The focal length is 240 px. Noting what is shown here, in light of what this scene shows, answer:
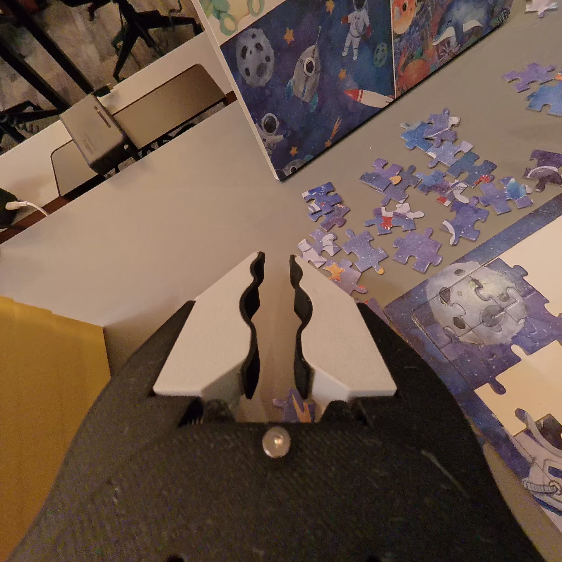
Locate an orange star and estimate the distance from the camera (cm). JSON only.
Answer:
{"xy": [342, 273], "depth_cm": 20.5}

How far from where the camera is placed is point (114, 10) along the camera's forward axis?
2.003m

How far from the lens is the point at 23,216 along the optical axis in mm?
312

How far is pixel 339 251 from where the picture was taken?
21.2cm

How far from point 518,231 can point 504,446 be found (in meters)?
0.156

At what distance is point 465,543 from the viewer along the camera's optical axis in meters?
0.038

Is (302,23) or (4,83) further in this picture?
(4,83)

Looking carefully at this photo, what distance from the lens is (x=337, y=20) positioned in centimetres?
18.7

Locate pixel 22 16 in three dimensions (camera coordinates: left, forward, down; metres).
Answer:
(1.181, 1.076, -1.207)

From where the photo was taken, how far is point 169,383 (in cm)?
6.6

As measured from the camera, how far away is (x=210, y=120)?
29.9 centimetres

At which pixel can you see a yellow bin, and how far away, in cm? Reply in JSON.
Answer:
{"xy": [45, 380], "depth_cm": 15.7}

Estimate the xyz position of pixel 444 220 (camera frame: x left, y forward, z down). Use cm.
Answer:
(-14.0, 20.1, -5.1)

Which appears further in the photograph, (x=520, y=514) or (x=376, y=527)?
(x=520, y=514)

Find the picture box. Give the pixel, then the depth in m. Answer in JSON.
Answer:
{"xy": [307, 76], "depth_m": 0.200}

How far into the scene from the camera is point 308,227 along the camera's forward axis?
0.225m

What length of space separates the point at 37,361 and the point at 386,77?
1.226 ft

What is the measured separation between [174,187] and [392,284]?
258 mm

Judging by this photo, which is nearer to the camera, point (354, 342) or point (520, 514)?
point (354, 342)

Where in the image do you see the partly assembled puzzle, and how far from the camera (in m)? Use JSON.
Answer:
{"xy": [474, 307], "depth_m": 0.176}

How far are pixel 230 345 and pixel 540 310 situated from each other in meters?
0.220
